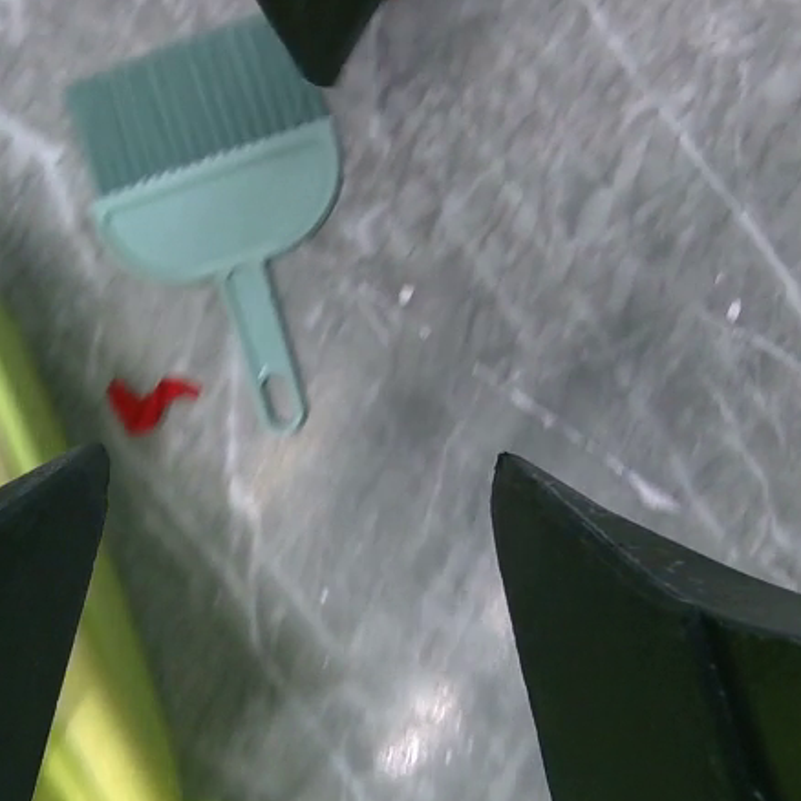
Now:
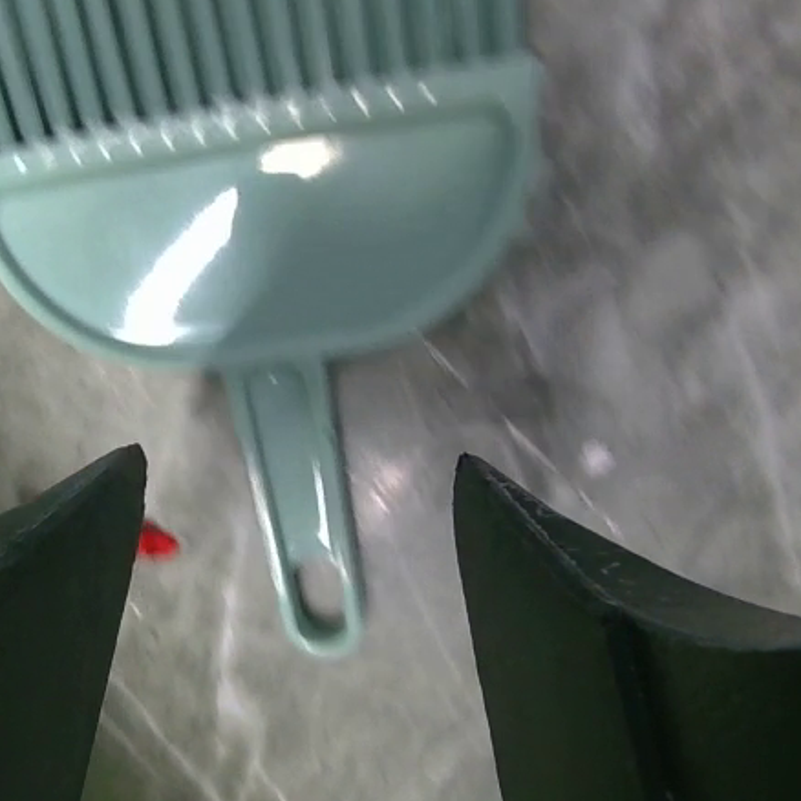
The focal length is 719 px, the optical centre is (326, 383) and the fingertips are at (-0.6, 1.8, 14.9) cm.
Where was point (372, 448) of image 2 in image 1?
[295, 309]
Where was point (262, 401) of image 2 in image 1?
[237, 291]
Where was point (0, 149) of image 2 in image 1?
[112, 192]
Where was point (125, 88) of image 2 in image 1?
[165, 158]
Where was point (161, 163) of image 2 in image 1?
[182, 188]
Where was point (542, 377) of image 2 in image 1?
[369, 257]
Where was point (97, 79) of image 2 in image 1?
[153, 158]
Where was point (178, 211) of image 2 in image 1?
[191, 207]
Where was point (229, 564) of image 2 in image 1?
[229, 399]
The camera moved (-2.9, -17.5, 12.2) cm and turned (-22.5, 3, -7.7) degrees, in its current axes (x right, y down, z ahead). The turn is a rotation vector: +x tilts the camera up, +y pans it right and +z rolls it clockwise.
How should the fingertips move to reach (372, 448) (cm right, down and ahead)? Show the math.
Match in image 1: (295, 309)
Lens distortion: small
With the camera's turn undone = (295, 309) rotated by (22.5, -3, 7.7) degrees = (283, -12)
Shift in y = -12 - 448 = -460 px
Pixels from centre = -12 - 383 = -395 px
Depth = (focal length * move down - pixels from centre * move ahead) / shift = (719 * (-17.5) - (-395) * 12.2) / (-460) = (-12582.5 - (-4819)) / (-460) = -7763.5 / (-460) = 16.9 cm
Right of the camera = (x - centre x) * depth / focal length = (372 - 326) * 16.9 / 719 = 1.1 cm
Down from the camera = (y - centre y) * depth / focal length = (448 - 383) * 16.9 / 719 = 1.5 cm
Offset = (right, down, depth) - fingertips = (1.1, 1.5, 16.9) - (-0.6, 1.8, 14.9) = (1.7, -0.3, 2.0) cm
Between the fingers? maybe
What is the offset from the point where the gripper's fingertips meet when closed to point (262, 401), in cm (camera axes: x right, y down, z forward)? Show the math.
Match in image 1: (237, 291)
Lens distortion: small
With the camera's turn undone = (237, 291) rotated by (22.5, -3, 7.7) degrees = (218, -47)
Shift in y = -47 - 401 = -448 px
Pixels from centre = -47 - 383 = -430 px
Depth = (focal length * move down - pixels from centre * move ahead) / shift = (719 * (-17.5) - (-430) * 12.2) / (-448) = (-12582.5 - (-5246)) / (-448) = -7336.5 / (-448) = 16.4 cm
Right of the camera = (x - centre x) * depth / focal length = (262 - 326) * 16.4 / 719 = -1.5 cm
Down from the camera = (y - centre y) * depth / focal length = (401 - 383) * 16.4 / 719 = 0.4 cm
Offset = (right, down, depth) - fingertips = (-1.5, 0.4, 16.4) - (-0.6, 1.8, 14.9) = (-0.9, -1.4, 1.5) cm
Between the fingers? no
